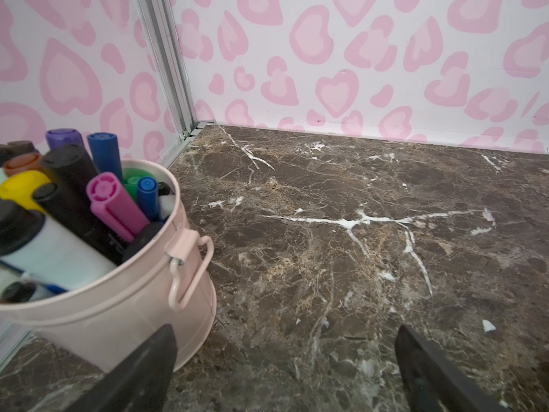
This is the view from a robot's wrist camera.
remaining gripper advance to the pink pen bucket located at 123,313, in centimetres? Roughly 1.3 centimetres ahead of the tips.
Determine the left-right offset of the pink pen bucket located at 123,313 from the fingertips. In centimetres, please. Should be 7.6 centimetres left.
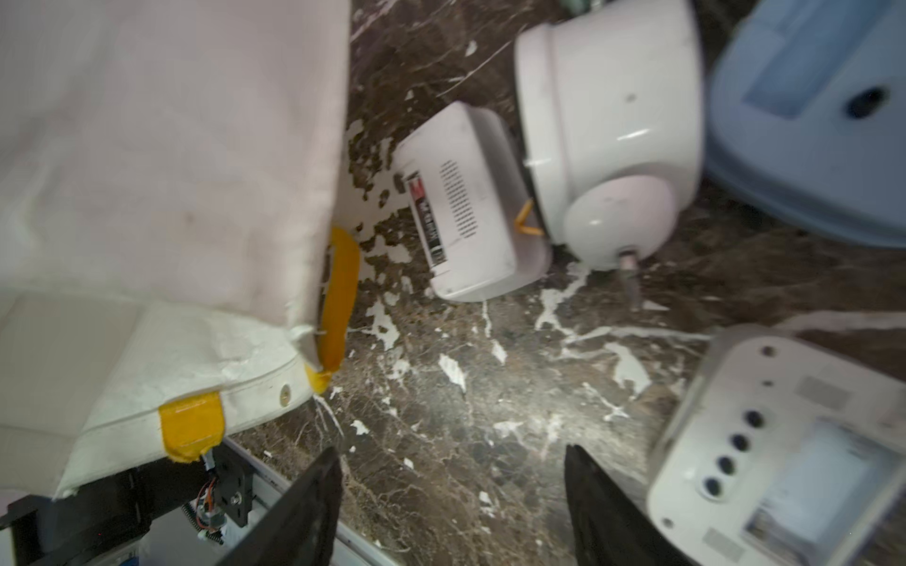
remaining gripper advance to the small white clock located at 465,205, in centimetres? Roughly 10.3 centimetres ahead of the tips.
Determine the left-right offset of the small white clock located at 465,205 from the fingertips. In centimetres, please. Should be 0.7 centimetres right.
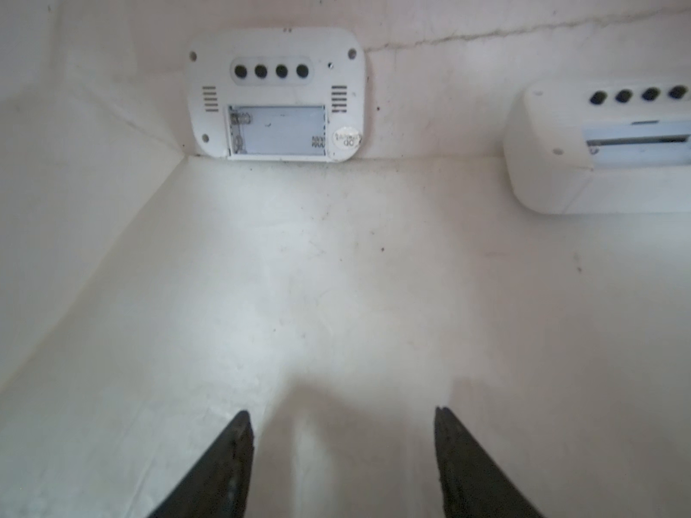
remaining gripper advance to the alarm clock, in centimetres? Roughly 11.7 centimetres ahead of the tips.
Determine the left-right offset of the alarm clock from the fingertips. In centimetres, please. Should be 3.6 centimetres left.
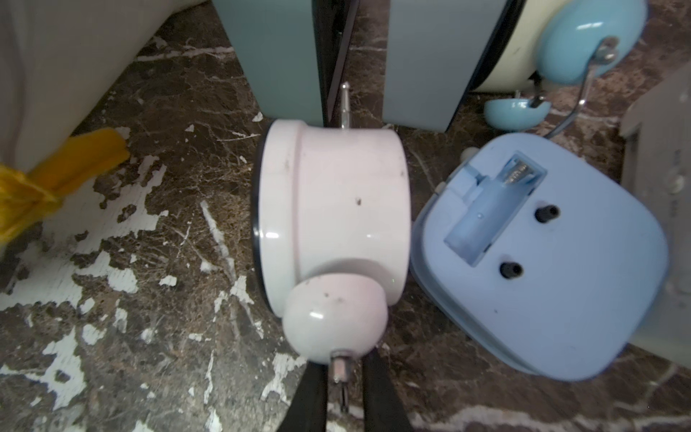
remaining gripper advance to the blue square clock located at 541,262, in centimetres? Roughly 2.3 centimetres ahead of the tips.
Determine the left-right offset of the blue square clock located at 541,262 from the fingertips. In centimetres, please. Should be 8.5 centimetres right.
